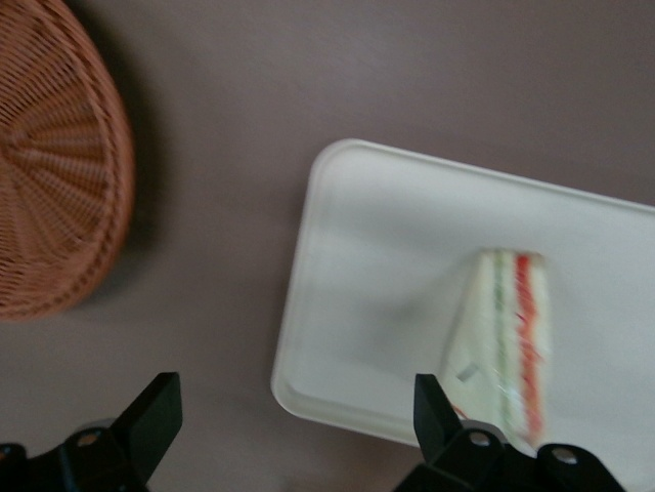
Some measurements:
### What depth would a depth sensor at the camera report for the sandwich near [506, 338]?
Roughly 30.0 centimetres from the viewpoint.

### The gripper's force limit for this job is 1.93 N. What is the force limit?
The force limit is 1.93 N.

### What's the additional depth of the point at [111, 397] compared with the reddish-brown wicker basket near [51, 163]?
About 8.5 centimetres further away.

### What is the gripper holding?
The gripper doesn't appear to be holding anything.

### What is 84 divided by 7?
It's 12.

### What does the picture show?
A wrist camera view shows a white tray holding a wedge-shaped, sandwich-like item with red and green stripes, next to a round reddish-brown woven item on a grey-brown surface.

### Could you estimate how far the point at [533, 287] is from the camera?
Its depth is about 30.8 centimetres.

